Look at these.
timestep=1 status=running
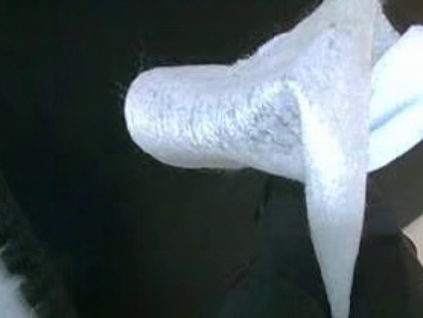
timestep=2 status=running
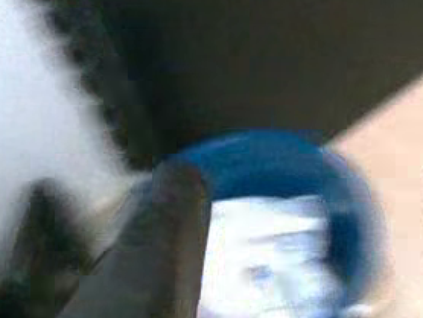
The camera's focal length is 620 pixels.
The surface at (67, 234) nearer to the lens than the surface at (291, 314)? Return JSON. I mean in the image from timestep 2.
{"answer": false}
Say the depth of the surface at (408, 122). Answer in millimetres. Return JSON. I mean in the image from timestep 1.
{"answer_mm": 88}
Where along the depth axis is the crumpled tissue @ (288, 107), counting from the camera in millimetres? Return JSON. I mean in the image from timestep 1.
{"answer_mm": 73}
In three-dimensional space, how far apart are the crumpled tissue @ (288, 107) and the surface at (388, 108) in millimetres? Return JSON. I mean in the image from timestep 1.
{"answer_mm": 21}
